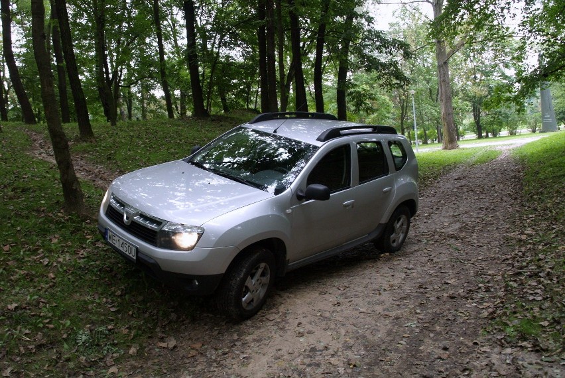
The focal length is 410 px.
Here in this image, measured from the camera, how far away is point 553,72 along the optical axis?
11.7 meters

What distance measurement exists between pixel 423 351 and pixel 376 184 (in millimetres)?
2566

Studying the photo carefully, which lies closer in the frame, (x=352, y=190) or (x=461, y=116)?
(x=352, y=190)

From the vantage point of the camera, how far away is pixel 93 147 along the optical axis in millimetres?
11570

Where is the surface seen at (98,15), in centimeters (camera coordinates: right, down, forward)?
(-759, -715, 1678)

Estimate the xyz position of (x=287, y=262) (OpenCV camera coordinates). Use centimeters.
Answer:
(6, 82, 454)

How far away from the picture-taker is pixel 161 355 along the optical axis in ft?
12.2

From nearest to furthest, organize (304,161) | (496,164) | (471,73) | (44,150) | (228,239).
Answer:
(228,239) < (304,161) < (44,150) < (496,164) < (471,73)

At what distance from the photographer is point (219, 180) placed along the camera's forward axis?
4543mm

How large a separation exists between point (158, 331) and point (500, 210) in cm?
795

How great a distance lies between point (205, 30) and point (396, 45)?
22.0 ft

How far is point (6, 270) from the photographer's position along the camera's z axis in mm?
4473

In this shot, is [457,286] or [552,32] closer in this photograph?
[457,286]

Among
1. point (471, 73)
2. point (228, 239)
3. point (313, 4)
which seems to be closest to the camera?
point (228, 239)

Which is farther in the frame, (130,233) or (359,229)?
(359,229)

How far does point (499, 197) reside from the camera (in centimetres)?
1047

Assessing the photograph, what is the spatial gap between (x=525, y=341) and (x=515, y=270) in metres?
1.92

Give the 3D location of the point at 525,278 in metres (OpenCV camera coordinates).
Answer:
(2.99, 1.10, 5.00)

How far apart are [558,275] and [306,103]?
1334cm

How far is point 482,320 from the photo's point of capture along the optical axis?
4.12m

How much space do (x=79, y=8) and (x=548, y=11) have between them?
60.6 feet

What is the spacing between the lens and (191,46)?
16609 millimetres

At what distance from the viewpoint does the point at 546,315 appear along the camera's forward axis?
13.2 ft
